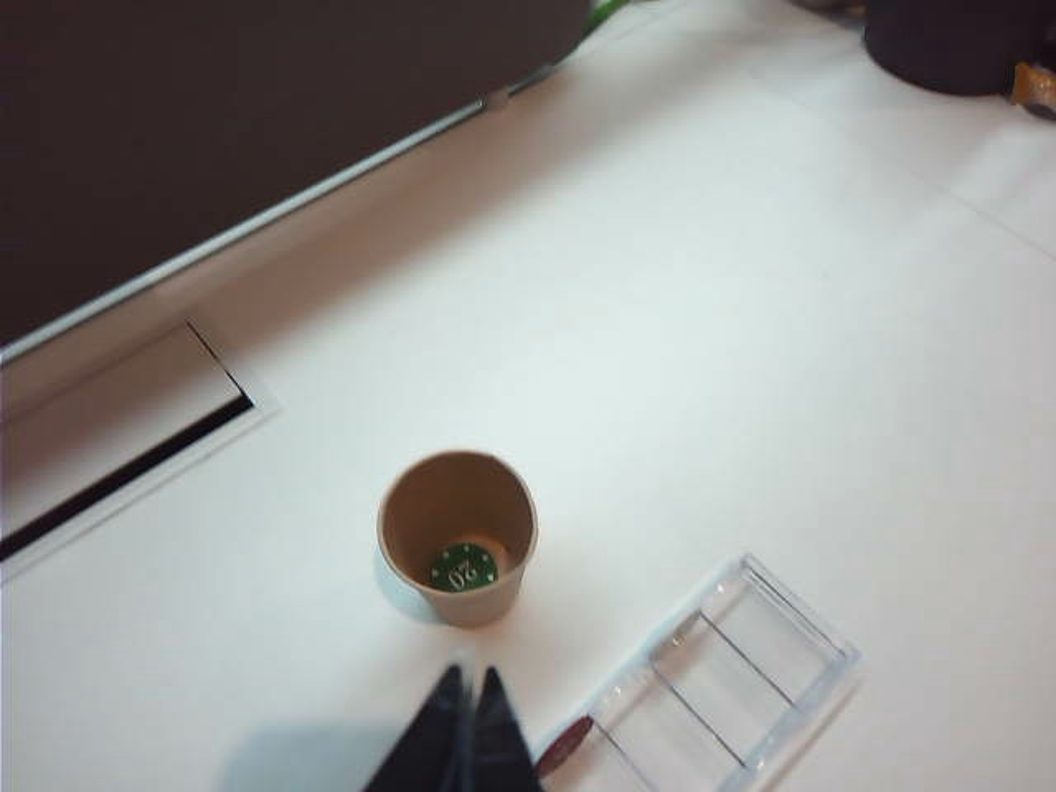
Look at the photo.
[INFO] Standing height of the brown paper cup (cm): 8.4
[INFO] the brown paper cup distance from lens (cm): 39.9
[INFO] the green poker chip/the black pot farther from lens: black pot
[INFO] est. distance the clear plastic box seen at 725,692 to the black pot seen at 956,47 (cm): 57.2
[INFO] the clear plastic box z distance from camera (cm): 39.6
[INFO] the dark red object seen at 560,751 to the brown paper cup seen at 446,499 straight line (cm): 13.5
